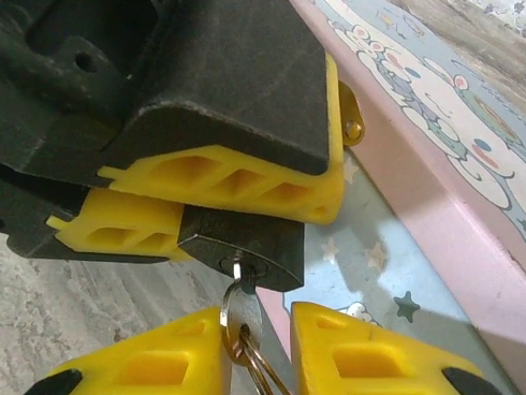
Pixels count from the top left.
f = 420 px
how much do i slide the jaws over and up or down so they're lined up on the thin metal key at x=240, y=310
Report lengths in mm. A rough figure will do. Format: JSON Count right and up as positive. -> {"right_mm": -5, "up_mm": 9}
